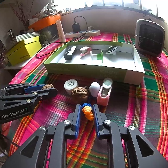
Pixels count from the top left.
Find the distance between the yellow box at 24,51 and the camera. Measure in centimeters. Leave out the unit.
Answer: 34.7
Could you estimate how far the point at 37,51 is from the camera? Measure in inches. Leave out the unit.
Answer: 17.0
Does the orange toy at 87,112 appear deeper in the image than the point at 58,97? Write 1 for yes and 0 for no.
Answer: 0
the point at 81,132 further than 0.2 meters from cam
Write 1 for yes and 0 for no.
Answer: 0
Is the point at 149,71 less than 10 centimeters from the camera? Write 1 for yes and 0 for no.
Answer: 0
